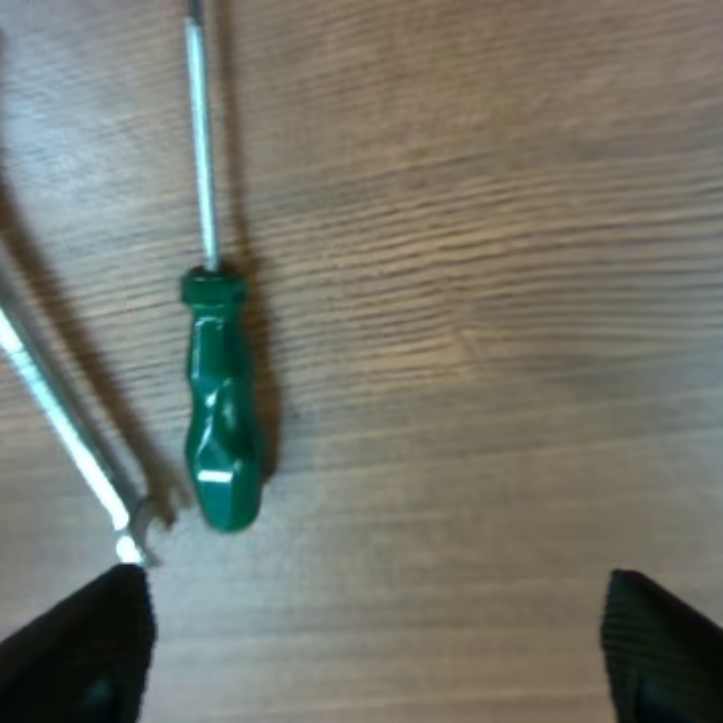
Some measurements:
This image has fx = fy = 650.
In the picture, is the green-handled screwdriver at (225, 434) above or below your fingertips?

The green-handled screwdriver at (225, 434) appears above the fingertips in the picture.

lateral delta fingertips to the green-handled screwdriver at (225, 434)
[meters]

0.038 m to the left, approximately.

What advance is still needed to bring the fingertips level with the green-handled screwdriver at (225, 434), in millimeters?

It's 69 mm.

